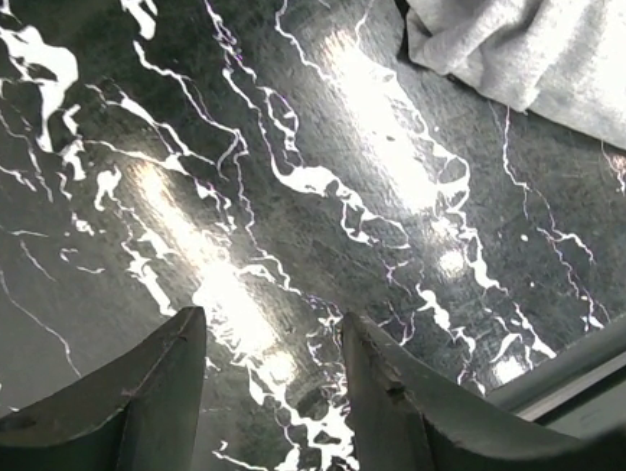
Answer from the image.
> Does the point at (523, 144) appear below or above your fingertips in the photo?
above
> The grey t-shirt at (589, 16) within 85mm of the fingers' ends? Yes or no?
no
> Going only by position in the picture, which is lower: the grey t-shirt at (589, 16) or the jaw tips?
the jaw tips
